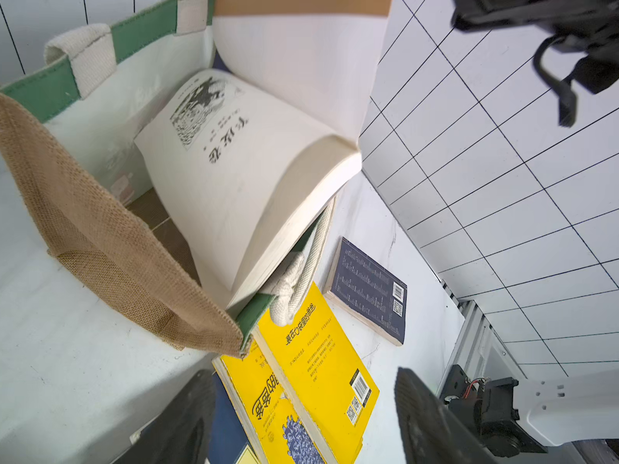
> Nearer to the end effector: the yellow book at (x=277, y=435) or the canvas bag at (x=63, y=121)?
the canvas bag
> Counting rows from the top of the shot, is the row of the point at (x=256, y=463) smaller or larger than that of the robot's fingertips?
larger
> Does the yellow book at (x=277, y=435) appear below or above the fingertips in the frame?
below
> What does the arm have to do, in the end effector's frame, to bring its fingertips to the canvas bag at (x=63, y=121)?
left 16.1 cm, up 7.1 cm, forward 12.9 cm
